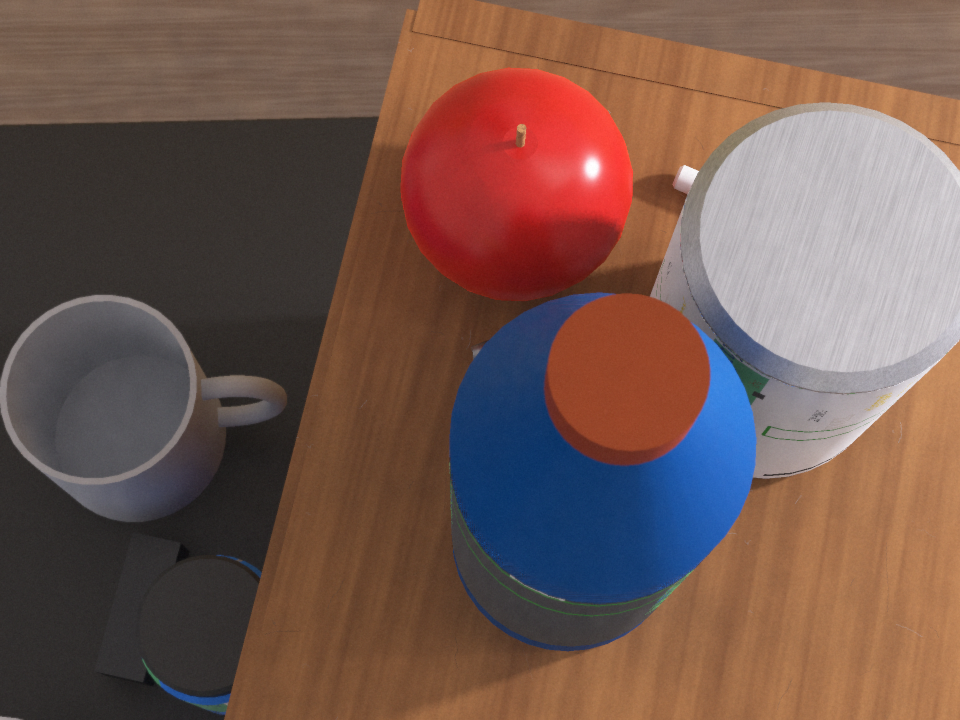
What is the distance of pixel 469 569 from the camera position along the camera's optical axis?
42.4cm

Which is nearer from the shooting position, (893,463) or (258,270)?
(893,463)

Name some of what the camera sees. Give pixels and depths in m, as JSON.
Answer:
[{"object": "bottle", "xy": [593, 466], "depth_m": 0.318}, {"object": "can", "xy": [820, 271], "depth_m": 0.387}]

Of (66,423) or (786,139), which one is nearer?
(786,139)

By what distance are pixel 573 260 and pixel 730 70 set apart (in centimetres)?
10.5

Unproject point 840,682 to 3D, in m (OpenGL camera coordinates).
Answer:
(0.104, -0.093, -0.470)

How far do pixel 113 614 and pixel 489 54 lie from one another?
1.280 feet

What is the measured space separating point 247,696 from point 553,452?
7.22 inches

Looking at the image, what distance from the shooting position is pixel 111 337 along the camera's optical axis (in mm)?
812

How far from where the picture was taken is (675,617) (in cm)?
47.5

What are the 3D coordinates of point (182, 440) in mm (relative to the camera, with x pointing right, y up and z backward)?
(-136, -37, -747)

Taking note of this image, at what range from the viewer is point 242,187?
877 mm

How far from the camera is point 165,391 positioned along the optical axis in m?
0.843

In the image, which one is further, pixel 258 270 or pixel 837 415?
pixel 258 270

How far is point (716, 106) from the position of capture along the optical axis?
20.38 inches

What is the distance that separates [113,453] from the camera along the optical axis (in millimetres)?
834

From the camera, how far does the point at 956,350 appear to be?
1.631 ft

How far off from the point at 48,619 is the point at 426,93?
0.416m
